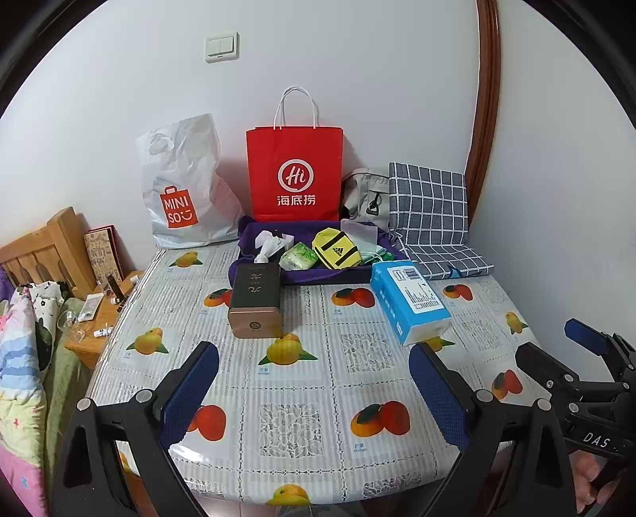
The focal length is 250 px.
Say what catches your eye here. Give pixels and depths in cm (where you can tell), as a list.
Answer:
- purple fabric bin (258, 230)
- grey bag (366, 195): 61.6 cm
- wooden headboard (43, 250)
- dark tissue box (255, 300): 36.2 cm
- white Miniso bag (181, 195): 45.6 cm
- yellow pouch (336, 248): 51.7 cm

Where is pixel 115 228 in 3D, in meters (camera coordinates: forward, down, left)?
(0.661, -0.174, 0.720)

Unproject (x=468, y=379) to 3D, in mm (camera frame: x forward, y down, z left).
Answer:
(317, 169, -253)

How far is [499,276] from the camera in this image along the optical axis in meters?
0.631

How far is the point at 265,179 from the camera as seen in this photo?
0.555 meters

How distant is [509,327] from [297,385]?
45.2 cm

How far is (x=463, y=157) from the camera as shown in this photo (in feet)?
2.147

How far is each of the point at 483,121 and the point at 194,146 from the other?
0.844 m

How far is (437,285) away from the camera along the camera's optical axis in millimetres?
497

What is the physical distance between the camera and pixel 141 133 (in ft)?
1.610

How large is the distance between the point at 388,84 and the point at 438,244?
478 millimetres

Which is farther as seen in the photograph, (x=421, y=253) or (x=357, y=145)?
(x=357, y=145)

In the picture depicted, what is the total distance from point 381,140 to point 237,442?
0.770 metres

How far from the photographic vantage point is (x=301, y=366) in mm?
343

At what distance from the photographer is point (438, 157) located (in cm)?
65.6

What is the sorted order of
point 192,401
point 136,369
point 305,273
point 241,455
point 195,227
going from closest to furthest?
point 192,401 < point 241,455 < point 136,369 < point 305,273 < point 195,227

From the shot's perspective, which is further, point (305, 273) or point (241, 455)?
point (305, 273)

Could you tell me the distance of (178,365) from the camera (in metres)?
0.323
